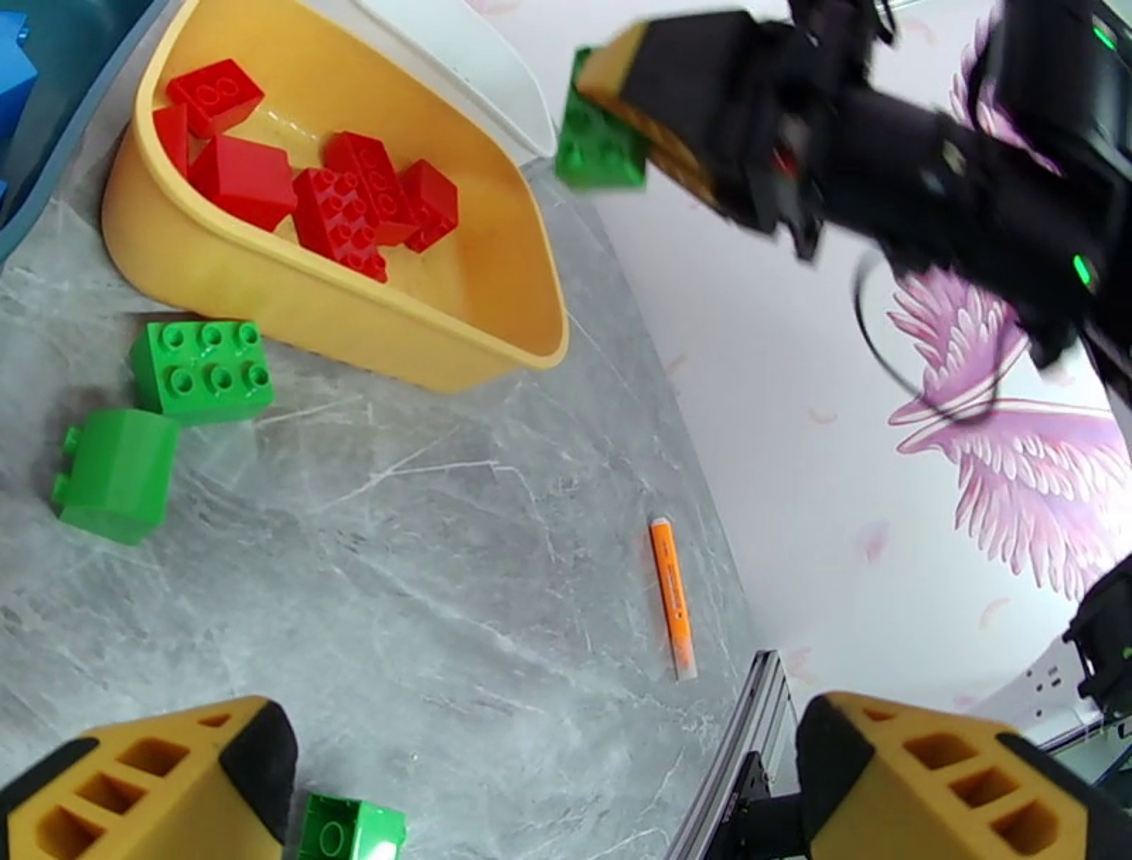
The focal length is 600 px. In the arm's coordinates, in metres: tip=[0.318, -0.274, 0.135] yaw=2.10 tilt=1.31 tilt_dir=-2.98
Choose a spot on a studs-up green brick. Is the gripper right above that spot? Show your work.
Studs-up green brick: pixel (201, 369)
Spot straight below the gripper: (229, 737)
Error right in the picture ~ -0.052 m
Error up in the picture ~ 0.107 m
Picture right, in the arm's axes = (cos(yaw), sin(yaw)) = (cos(2.10), sin(2.10)) = (-0.505, 0.863)
Picture up, in the arm's axes = (-sin(yaw), cos(yaw)) = (-0.863, -0.505)
Move = error right * picture right + error up * picture up = -0.052 * (-0.505, 0.863) + 0.107 * (-0.863, -0.505) = (-0.066, -0.099) m
Goal = tip + move = (0.318, -0.274) + (-0.066, -0.099) = (0.252, -0.373) m
Distance to move = sqrt((-0.066)**2 + (-0.099)**2) = 0.119 m
Lined up (within 0.02 m)? 0.119 >= 0.02, so no
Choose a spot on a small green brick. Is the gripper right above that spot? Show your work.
Small green brick: pixel (345, 828)
Spot straight below the gripper: (229, 737)
Error right in the picture ~ 0.034 m
Error up in the picture ~ -0.023 m
Picture right, in the arm's axes = (cos(yaw), sin(yaw)) = (cos(2.10), sin(2.10)) = (-0.505, 0.863)
Picture up, in the arm's axes = (-sin(yaw), cos(yaw)) = (-0.863, -0.505)
Move = error right * picture right + error up * picture up = 0.034 * (-0.505, 0.863) + (-0.023) * (-0.863, -0.505) = (0.003, 0.041) m
Goal = tip + move = (0.318, -0.274) + (0.003, 0.041) = (0.321, -0.233) m
Distance to move = sqrt(0.003**2 + 0.041**2) = 0.041 m
Lined up (within 0.02 m)? 0.041 >= 0.02, so no
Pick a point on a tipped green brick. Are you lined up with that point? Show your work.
Tipped green brick: pixel (116, 474)
Spot straight below the gripper: (229, 737)
Error right in the picture ~ -0.065 m
Error up in the picture ~ 0.054 m
Picture right, in the arm's axes = (cos(yaw), sin(yaw)) = (cos(2.10), sin(2.10)) = (-0.505, 0.863)
Picture up, in the arm's axes = (-sin(yaw), cos(yaw)) = (-0.863, -0.505)
Move = error right * picture right + error up * picture up = -0.065 * (-0.505, 0.863) + 0.054 * (-0.863, -0.505) = (-0.014, -0.083) m
Goal = tip + move = (0.318, -0.274) + (-0.014, -0.083) = (0.304, -0.357) m
Distance to move = sqrt((-0.014)**2 + (-0.083)**2) = 0.084 m
Lined up (within 0.02 m)? 0.084 >= 0.02, so no
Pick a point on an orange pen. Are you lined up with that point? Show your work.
Orange pen: pixel (674, 616)
Spot straight below the gripper: (229, 737)
Error right in the picture ~ 0.329 m
Error up in the picture ~ 0.145 m
Picture right, in the arm's axes = (cos(yaw), sin(yaw)) = (cos(2.10), sin(2.10)) = (-0.505, 0.863)
Picture up, in the arm's axes = (-sin(yaw), cos(yaw)) = (-0.863, -0.505)
Move = error right * picture right + error up * picture up = 0.329 * (-0.505, 0.863) + 0.145 * (-0.863, -0.505) = (-0.291, 0.211) m
Goal = tip + move = (0.318, -0.274) + (-0.291, 0.211) = (0.027, -0.063) m
Distance to move = sqrt((-0.291)**2 + 0.211**2) = 0.359 m
Lined up (within 0.02 m)? 0.359 >= 0.02, so no
